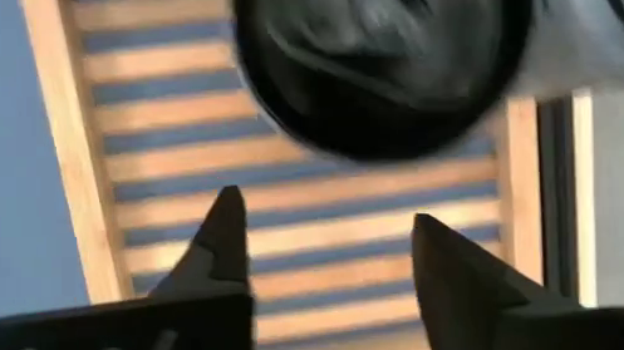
Operator: At what distance from the camera does the surface at (339, 188) appear, in centimetres? Reply in plain English.
Robot: The depth is 22cm.
Operator: The surface at (251, 212) — depth, in centimetres? Reply in plain English.
Robot: About 22cm from the camera.
Operator: What's the distance to the surface at (146, 47) from the camera position, in centimetres? Reply in plain English.
Robot: Roughly 20cm.
Operator: In this picture, how far from the camera is the surface at (515, 226), in centimetres? Reply in plain English.
Robot: 22cm from the camera.
Operator: For this image, determine the depth of the surface at (70, 182). Measure in centimetres. Reply in plain English.
Robot: Its depth is about 20cm.
